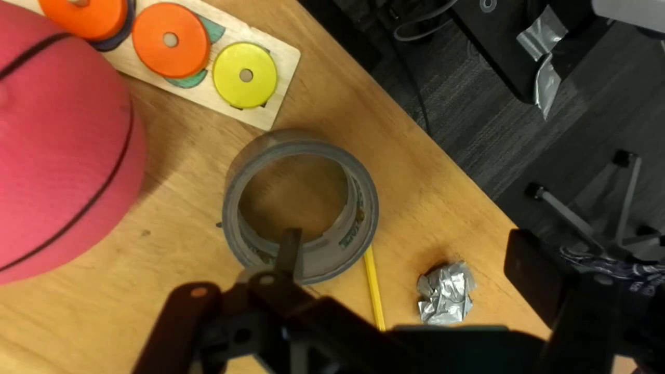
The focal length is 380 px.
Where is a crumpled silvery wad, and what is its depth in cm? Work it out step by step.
Position in the image: (446, 293)
Edges: (421, 297), (472, 290)
Apparent size = √((472 - 421)² + (297 - 290)²) = 51 px
Real size ≈ 4.0 cm
Distance = focal length × real size / apparent size = 380 × 4.0 / 51 = 29.8 cm
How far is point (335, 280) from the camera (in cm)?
29.1
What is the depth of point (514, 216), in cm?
145.4
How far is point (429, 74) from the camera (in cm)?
119.6
